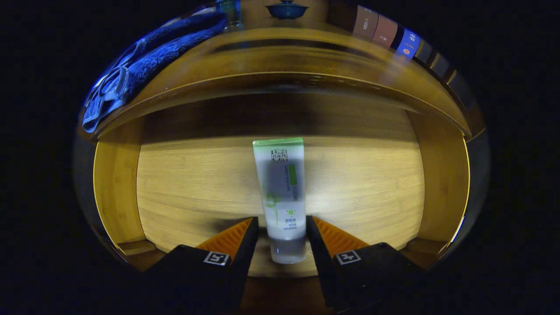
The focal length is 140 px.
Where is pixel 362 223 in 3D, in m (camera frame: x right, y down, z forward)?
(0.097, 0.086, 0.142)

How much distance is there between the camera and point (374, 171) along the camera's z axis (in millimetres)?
153

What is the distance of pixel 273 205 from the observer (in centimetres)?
11.9

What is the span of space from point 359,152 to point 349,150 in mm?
14

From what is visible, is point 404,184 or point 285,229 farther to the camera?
point 404,184

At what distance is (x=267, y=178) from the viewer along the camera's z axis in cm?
11.8

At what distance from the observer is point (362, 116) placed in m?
0.166

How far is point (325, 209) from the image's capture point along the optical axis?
14.6 centimetres

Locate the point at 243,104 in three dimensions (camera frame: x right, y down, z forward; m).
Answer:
(-0.051, -0.086, 0.164)

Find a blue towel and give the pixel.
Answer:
[153, 57]

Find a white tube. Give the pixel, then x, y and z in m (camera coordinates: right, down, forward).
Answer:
[282, 192], at (-0.001, 0.028, 0.118)

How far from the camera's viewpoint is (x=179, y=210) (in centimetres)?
14.1

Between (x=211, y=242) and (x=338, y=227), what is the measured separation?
0.442 ft

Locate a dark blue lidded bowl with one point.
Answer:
[286,9]

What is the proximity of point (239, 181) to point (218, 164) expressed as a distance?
35 mm

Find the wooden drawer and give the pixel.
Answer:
(116, 183)

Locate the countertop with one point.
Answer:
(280, 57)

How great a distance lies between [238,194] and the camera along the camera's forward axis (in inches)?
5.80

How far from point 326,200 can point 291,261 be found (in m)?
0.087

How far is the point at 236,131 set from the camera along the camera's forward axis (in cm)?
15.8

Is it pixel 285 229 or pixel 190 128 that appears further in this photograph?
pixel 190 128

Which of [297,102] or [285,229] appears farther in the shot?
[297,102]
